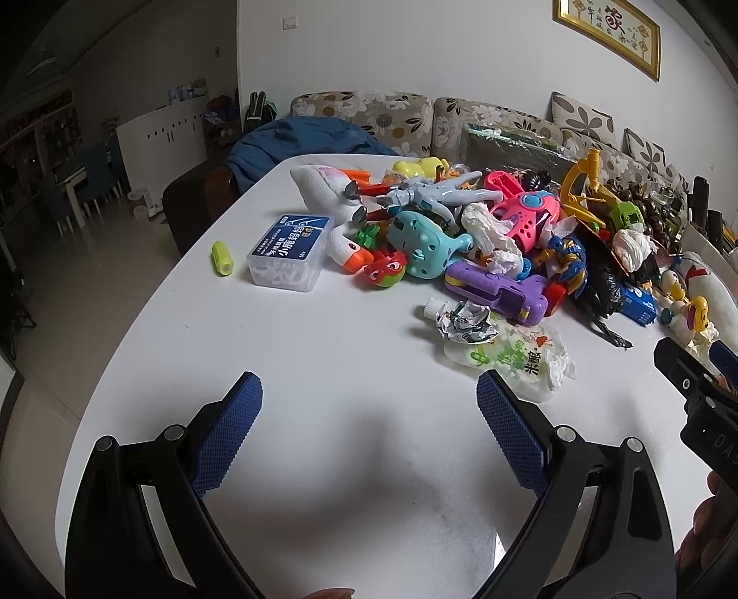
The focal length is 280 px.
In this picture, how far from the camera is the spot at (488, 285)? ~217 mm
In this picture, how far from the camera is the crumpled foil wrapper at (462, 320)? ~190 mm
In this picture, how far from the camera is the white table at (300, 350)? ~201 mm
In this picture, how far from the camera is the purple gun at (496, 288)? ~213 mm
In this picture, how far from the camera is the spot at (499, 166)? ~387 mm
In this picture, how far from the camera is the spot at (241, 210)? ~367 mm
